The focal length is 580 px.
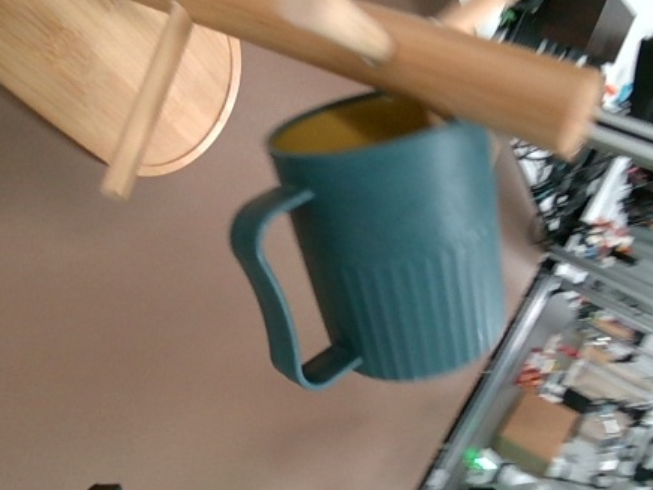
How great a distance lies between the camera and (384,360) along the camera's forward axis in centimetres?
21.7

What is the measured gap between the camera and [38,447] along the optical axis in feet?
1.467

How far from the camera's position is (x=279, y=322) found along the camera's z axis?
200 mm

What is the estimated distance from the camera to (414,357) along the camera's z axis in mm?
213

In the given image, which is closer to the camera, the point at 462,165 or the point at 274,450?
the point at 462,165

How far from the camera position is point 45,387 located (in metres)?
0.429

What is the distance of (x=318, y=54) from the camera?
0.195m

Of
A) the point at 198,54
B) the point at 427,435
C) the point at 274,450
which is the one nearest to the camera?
the point at 198,54

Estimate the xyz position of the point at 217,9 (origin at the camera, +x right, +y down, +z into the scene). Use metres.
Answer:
(-0.039, -0.085, 0.214)

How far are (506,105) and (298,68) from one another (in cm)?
37.3

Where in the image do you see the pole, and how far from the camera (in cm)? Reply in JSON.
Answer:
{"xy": [300, 18], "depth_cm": 15.7}

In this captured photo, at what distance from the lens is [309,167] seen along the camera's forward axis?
0.187 meters

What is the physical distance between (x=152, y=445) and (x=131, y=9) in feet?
1.342

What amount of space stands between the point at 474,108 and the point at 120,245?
0.331 meters

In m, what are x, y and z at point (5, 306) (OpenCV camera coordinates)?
(-0.207, 0.040, 0.373)

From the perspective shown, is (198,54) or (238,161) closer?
(198,54)

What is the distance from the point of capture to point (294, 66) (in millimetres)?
504

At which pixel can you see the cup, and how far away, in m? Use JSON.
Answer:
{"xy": [408, 261], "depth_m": 0.193}

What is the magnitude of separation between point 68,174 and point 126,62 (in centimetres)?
8.0
